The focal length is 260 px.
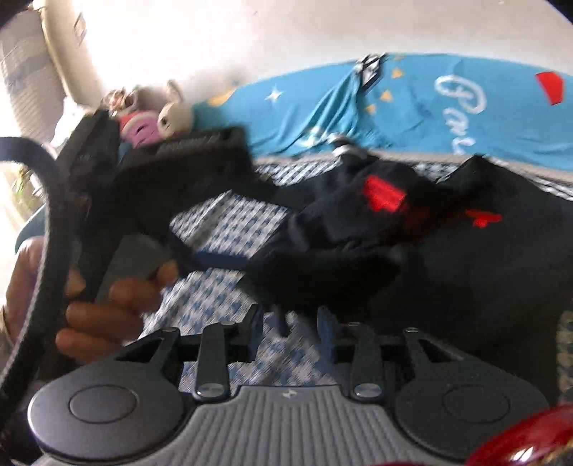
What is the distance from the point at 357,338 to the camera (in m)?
0.083

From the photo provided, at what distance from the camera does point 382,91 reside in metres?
0.355

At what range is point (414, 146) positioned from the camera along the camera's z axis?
1.192 feet

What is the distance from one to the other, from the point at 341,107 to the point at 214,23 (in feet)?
1.354

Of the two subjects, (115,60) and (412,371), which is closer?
(412,371)

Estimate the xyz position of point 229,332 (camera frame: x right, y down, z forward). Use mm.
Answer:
(-21, 30, 89)

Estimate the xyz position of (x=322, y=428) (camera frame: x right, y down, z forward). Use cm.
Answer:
(0.7, 3.6, 4.4)

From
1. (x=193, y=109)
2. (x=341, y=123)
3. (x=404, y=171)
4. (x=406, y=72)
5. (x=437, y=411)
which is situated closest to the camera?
(x=437, y=411)

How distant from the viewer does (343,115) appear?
1.324 feet

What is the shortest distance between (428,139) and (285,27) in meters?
0.369

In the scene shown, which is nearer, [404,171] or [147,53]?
[404,171]

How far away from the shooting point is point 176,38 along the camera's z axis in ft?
1.703

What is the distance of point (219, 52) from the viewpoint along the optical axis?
0.513 metres

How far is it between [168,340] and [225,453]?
0.163 ft

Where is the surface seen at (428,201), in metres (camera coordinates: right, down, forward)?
(0.124, -0.040, 0.211)

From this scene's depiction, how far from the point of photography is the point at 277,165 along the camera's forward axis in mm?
397

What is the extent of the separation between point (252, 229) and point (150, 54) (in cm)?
76.6

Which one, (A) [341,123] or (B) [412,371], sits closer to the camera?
(B) [412,371]

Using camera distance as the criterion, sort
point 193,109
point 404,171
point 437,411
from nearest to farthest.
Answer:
point 437,411 < point 404,171 < point 193,109

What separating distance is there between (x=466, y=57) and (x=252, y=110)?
0.420m

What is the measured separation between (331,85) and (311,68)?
0.052 metres

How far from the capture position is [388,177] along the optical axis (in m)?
0.219

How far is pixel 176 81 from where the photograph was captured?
620 mm
